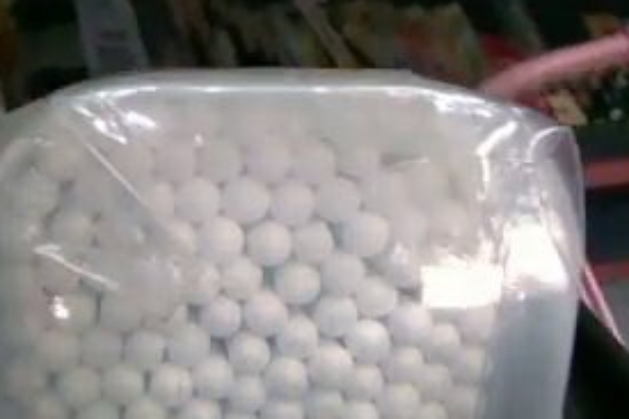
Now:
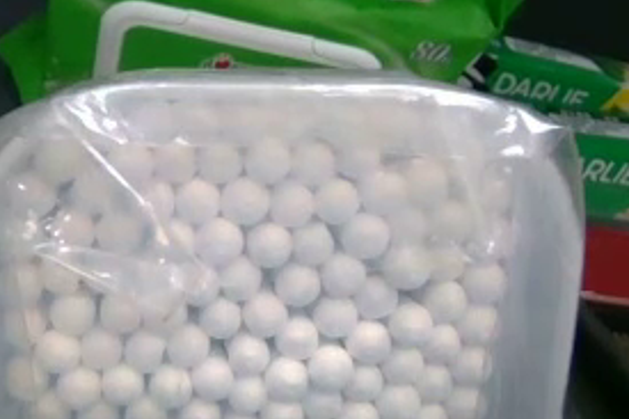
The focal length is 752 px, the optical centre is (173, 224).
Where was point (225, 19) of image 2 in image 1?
out of view
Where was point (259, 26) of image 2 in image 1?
out of view
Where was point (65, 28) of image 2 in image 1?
out of view
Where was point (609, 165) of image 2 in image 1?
out of view
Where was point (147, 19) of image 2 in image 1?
out of view
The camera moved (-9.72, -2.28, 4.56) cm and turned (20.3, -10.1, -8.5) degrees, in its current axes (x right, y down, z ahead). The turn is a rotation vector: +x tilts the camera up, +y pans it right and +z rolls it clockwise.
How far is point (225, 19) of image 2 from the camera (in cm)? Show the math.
In image 1: out of view, so can't triangulate
Estimated depth ≈ 29.7 cm
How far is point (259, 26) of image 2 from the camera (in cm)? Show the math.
In image 1: out of view, so can't triangulate
Estimated depth ≈ 29.9 cm
